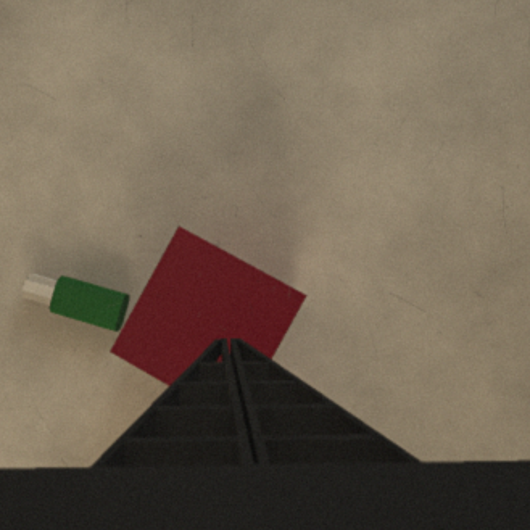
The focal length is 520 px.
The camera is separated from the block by 7.6 in.
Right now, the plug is 3.7 in from the gripper tips.
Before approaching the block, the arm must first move 0.3 in left and 0.2 in up.
